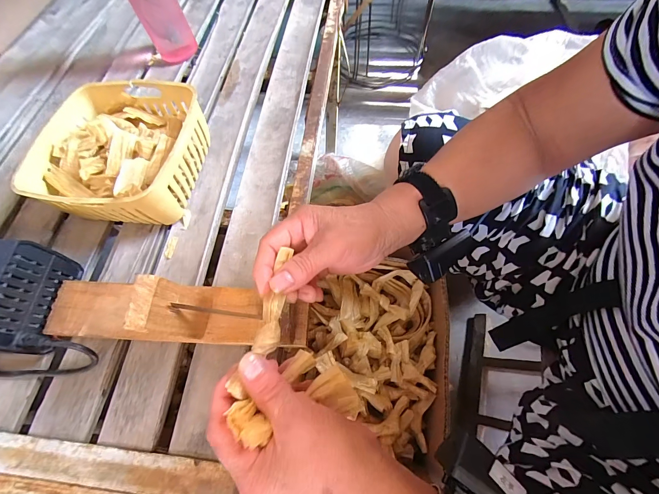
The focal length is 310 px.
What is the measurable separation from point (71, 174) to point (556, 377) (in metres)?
0.636

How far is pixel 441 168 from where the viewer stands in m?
0.295

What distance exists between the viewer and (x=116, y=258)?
385 mm

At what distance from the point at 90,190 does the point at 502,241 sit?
504mm

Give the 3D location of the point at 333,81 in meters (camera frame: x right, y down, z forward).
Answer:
(0.010, -0.419, 0.784)

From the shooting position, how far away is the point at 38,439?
30.6cm

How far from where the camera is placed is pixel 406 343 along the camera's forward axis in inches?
17.46

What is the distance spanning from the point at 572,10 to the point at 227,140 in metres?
1.726

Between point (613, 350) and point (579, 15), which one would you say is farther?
point (579, 15)

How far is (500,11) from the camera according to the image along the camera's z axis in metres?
1.297

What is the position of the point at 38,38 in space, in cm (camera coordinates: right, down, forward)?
(-54.6, -39.2, 58.2)

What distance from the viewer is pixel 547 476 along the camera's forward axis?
286mm

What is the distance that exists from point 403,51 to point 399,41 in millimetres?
80

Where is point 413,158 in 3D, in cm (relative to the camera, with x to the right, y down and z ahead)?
(10.2, -10.6, 37.3)

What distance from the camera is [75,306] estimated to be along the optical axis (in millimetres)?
337

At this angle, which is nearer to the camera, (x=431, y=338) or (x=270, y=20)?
(x=431, y=338)

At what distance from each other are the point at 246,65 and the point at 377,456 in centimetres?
57.4

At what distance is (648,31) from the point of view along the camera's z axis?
20.4cm

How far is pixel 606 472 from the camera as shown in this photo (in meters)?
0.268

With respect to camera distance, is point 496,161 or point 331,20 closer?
point 496,161

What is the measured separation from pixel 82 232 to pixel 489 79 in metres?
0.652

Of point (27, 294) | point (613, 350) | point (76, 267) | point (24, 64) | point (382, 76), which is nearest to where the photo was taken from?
point (613, 350)

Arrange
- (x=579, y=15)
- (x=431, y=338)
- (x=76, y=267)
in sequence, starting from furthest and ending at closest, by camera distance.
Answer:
1. (x=579, y=15)
2. (x=431, y=338)
3. (x=76, y=267)
